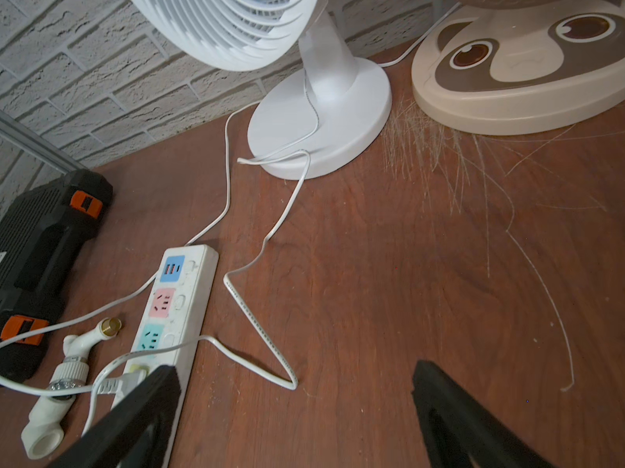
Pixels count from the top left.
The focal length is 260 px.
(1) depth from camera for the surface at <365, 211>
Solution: 29.3 centimetres
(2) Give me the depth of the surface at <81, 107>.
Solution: 55.6 centimetres
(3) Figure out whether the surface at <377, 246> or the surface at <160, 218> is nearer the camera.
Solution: the surface at <377, 246>
